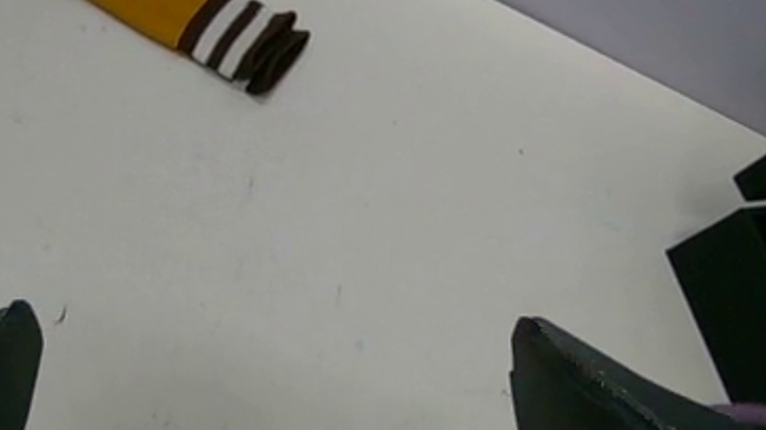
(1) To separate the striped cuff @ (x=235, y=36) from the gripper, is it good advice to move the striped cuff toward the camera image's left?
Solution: yes
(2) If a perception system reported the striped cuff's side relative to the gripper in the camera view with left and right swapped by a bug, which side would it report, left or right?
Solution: right
